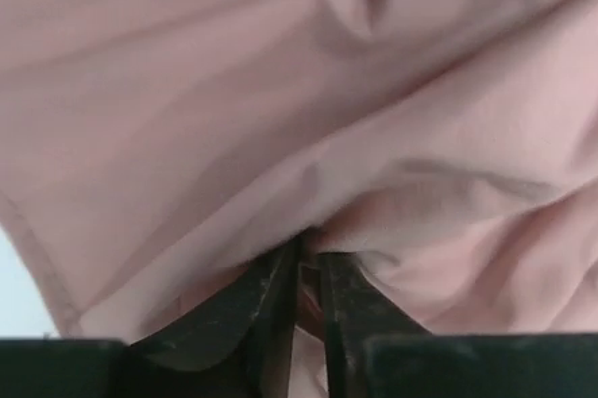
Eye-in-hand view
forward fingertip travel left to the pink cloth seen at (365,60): 2.0 cm
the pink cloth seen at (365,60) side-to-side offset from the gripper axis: Right: 1.5 cm
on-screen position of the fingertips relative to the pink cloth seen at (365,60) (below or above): Below
